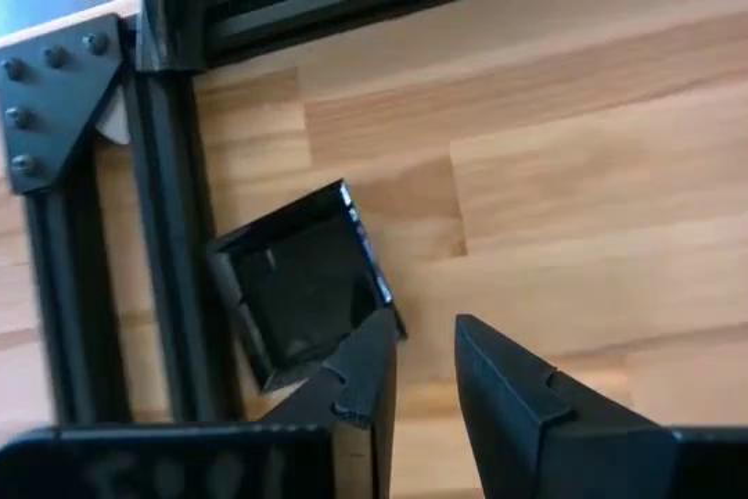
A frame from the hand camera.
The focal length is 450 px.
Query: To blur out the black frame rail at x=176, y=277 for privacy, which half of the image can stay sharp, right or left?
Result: right
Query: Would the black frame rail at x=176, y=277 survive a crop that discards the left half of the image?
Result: no
